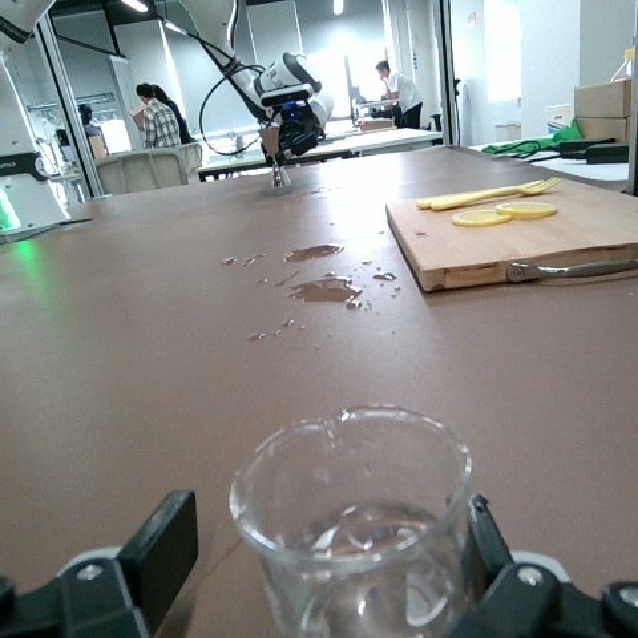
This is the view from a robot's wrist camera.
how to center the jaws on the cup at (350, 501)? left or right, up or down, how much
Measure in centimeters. 0.6 cm right, then 0.0 cm up
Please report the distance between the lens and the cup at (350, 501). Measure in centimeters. about 16.8 cm
